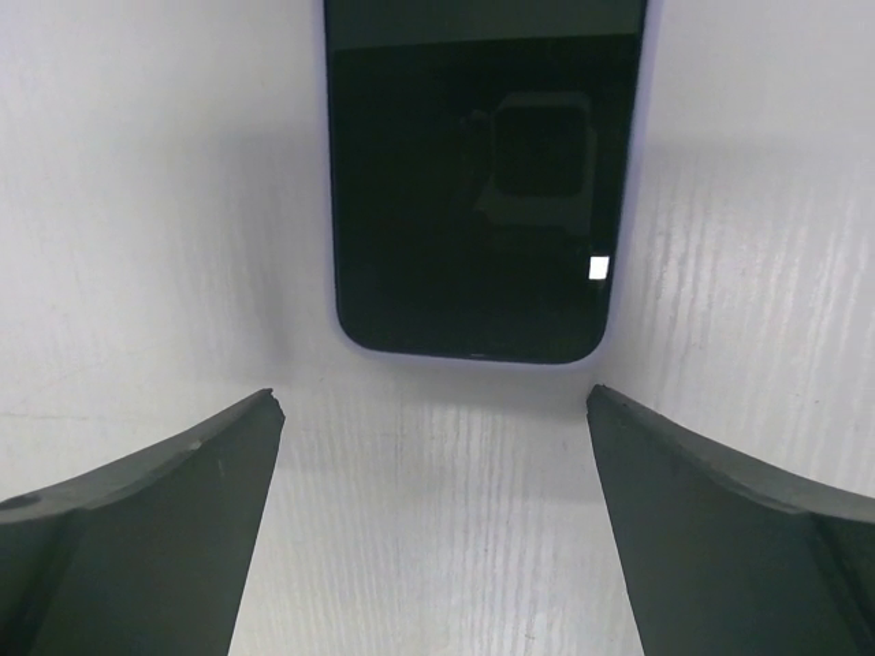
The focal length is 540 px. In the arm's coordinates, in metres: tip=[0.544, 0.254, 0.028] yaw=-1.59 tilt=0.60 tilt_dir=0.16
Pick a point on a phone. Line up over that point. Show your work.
Phone: at (484, 116)
Spot straight below the gripper: (437, 387)
Error right in the image ≈ 0.014 m
Error up in the image ≈ 0.072 m
Image right, in the arm's axes = (cos(yaw), sin(yaw)) = (cos(-1.59), sin(-1.59)) = (-0.019, -1.000)
Image up, in the arm's axes = (-sin(yaw), cos(yaw)) = (1.000, -0.019)
Move = error right · image right + error up · image up = 0.014 · (-0.019, -1.000) + 0.072 · (1.000, -0.019) = (0.072, -0.015) m
Goal = tip + move = (0.544, 0.254) + (0.072, -0.015) = (0.616, 0.239) m
Length of the move = √(0.072² + (-0.015)²) = 0.074 m
Lined up before moving (within 0.02 m)? 0.074 ≥ 0.02, so no
